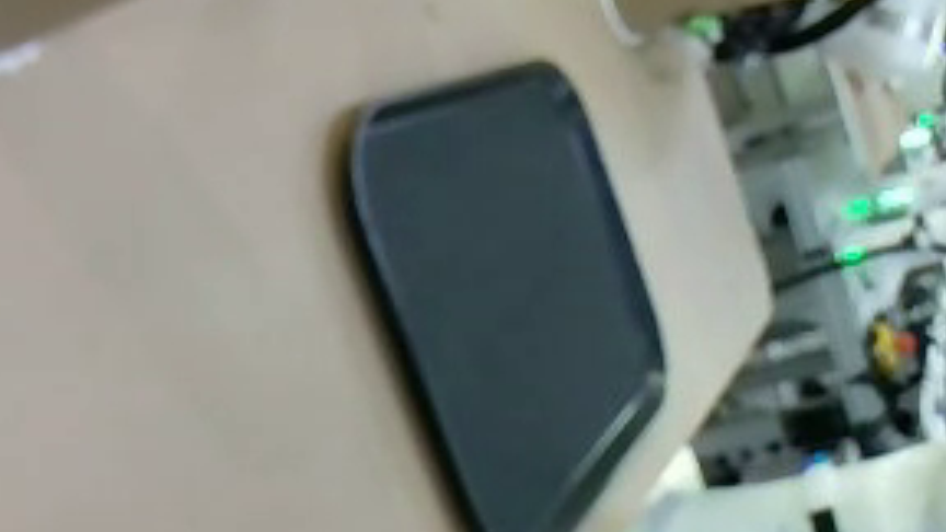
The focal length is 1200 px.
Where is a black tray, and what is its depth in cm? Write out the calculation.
Pixel: (491, 231)
Edge pixels: (442, 89), (587, 508)
Size in the image = √((587 - 442)² + (508 - 89)²) = 443 px
Real size ≈ 26.3 cm
Depth = focal length × real size / size in the image = 1200 × 26.3 / 443 = 71.2 cm
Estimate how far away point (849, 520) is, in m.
1.111
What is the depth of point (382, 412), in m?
0.563
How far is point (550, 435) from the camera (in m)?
0.708
